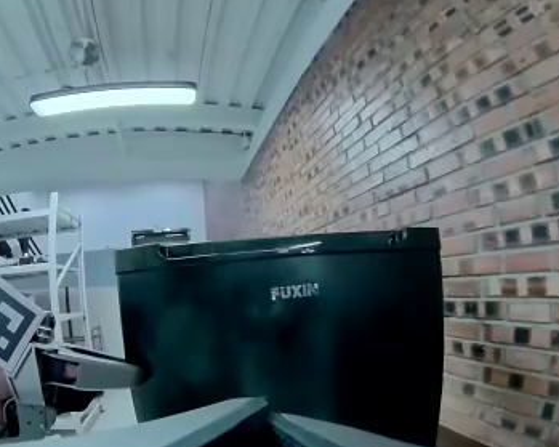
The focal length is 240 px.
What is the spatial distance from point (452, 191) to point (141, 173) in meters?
2.867

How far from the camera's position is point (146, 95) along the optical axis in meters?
1.503

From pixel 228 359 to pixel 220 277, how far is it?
8.6 centimetres

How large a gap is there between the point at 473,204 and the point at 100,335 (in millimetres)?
3730

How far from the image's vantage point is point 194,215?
5675 mm

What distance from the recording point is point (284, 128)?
5.971 ft

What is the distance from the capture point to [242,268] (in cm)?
24.3

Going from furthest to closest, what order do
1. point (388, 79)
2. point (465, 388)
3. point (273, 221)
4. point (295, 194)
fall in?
point (273, 221) → point (295, 194) → point (388, 79) → point (465, 388)

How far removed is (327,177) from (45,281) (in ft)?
9.937

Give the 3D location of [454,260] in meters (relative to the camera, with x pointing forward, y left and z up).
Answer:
(0.631, -0.520, -0.086)

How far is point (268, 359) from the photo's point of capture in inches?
8.75

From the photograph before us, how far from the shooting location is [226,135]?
9.201 ft

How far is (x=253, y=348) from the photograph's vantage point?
0.735 feet

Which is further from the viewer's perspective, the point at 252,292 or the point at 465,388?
the point at 465,388

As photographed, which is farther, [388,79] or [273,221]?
[273,221]

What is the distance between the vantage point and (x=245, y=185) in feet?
9.346

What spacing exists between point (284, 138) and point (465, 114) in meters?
1.337

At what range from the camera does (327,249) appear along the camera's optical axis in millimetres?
262

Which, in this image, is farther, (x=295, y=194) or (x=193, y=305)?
(x=295, y=194)

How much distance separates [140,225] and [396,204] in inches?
219.44

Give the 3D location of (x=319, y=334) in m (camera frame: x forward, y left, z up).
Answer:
(0.238, -0.044, -0.117)

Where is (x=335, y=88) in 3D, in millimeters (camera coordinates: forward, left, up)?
(1213, -285, 700)

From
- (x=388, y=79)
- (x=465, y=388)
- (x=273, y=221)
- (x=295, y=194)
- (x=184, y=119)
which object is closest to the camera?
(x=465, y=388)
